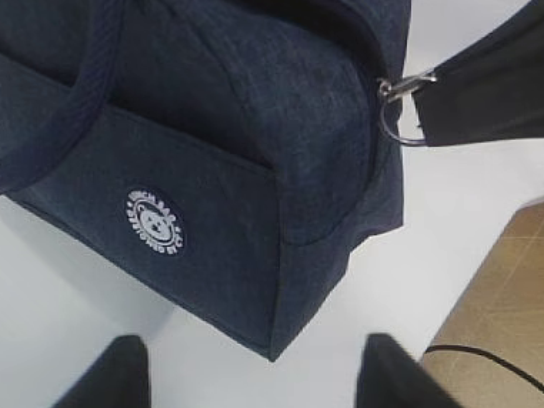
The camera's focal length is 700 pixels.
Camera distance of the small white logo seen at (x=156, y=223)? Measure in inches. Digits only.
11.2

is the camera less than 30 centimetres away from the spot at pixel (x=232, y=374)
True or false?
false

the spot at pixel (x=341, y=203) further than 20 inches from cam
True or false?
false

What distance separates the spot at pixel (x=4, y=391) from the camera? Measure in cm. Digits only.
38.2

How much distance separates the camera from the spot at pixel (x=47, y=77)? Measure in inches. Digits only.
10.5

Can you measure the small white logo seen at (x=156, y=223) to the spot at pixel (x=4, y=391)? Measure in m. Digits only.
0.169

